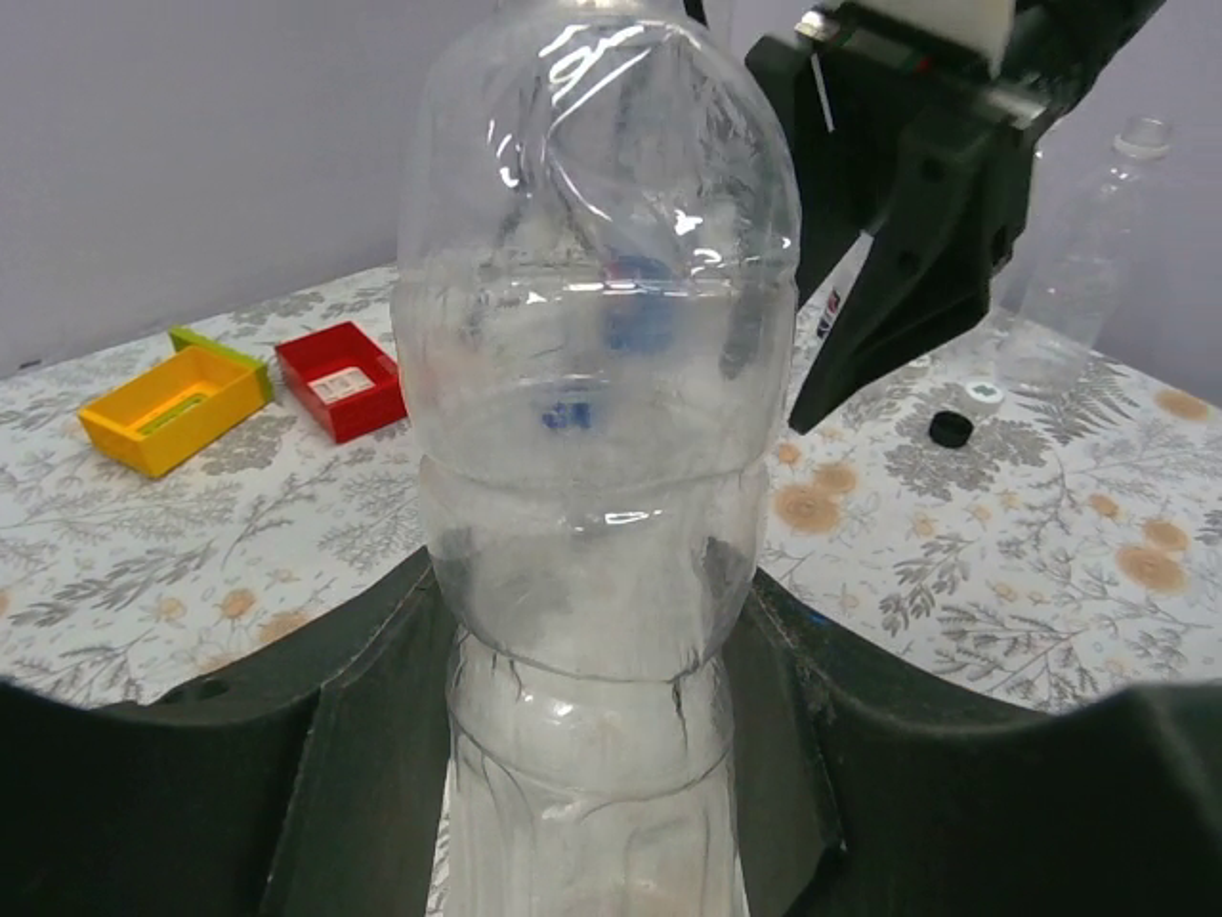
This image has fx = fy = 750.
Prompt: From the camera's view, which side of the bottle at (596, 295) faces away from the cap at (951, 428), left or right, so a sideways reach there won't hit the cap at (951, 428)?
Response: Left

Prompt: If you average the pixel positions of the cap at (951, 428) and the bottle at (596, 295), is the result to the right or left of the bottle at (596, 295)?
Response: Right

